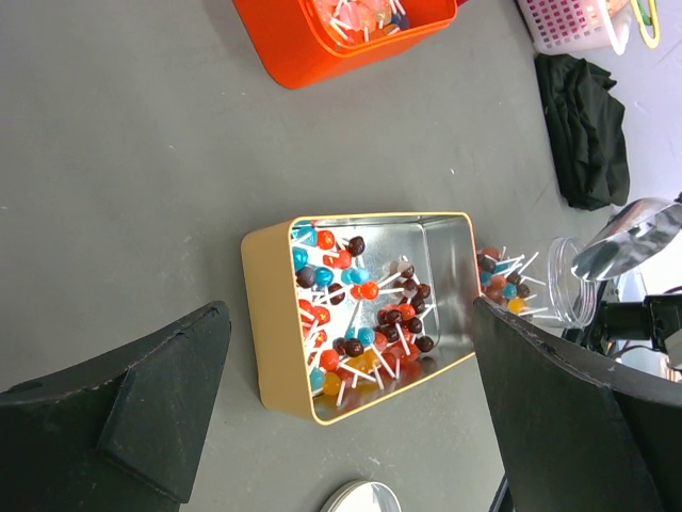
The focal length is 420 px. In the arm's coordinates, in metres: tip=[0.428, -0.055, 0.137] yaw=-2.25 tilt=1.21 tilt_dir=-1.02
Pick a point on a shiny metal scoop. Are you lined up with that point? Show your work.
Shiny metal scoop: pixel (647, 224)
Spot straight below the gripper: (211, 323)
Offset right in the picture ≈ 0.346 m
Offset up in the picture ≈ 0.094 m
Picture right, in the arm's axes = (cos(yaw), sin(yaw)) = (cos(-2.25), sin(-2.25)) = (-0.628, -0.778)
Picture up, in the arm's axes = (-sin(yaw), cos(yaw)) = (0.778, -0.628)
Move = offset right × picture right + offset up × picture up = 0.346 × (-0.628, -0.778) + 0.094 × (0.778, -0.628) = (-0.144, -0.328) m
New position = tip + move = (0.428, -0.055) + (-0.144, -0.328) = (0.284, -0.383) m
Length of the move = √((-0.144)² + (-0.328)²) = 0.358 m
Lined up (within 0.02 m)? 0.358 ≥ 0.02, so no
